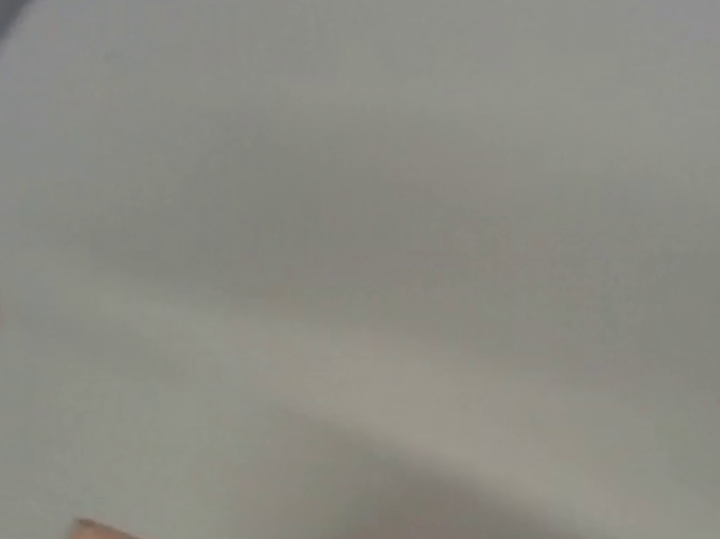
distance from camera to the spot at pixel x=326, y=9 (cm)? 50.1 centimetres
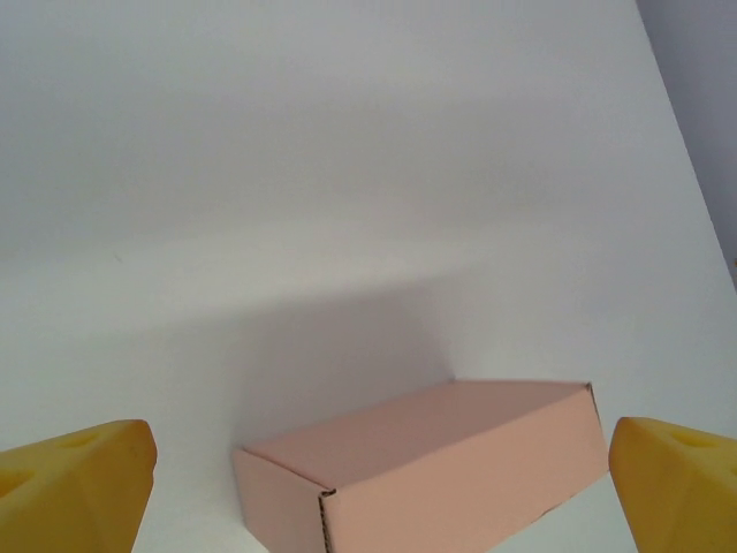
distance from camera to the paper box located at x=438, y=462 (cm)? 16.3 centimetres
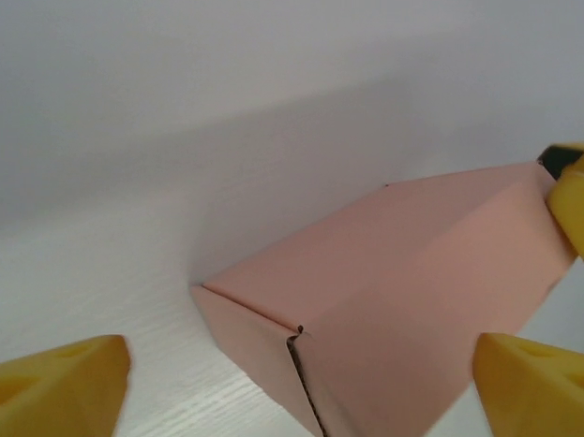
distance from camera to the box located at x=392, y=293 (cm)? 11.0 centimetres
